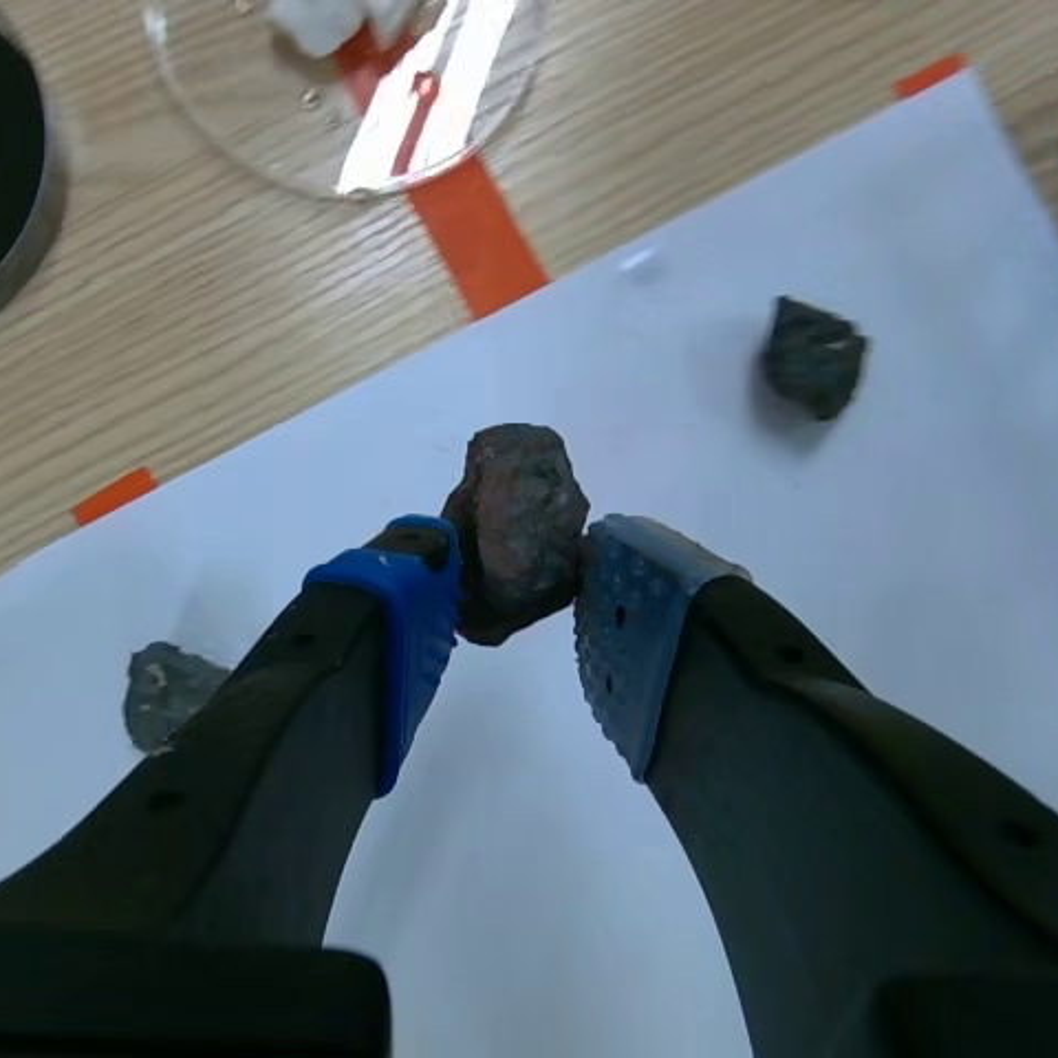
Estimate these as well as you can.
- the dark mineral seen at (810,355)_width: 2 cm
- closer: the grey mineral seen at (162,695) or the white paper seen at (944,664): the grey mineral
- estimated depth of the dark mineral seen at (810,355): 18 cm
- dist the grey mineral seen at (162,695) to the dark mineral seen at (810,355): 15 cm
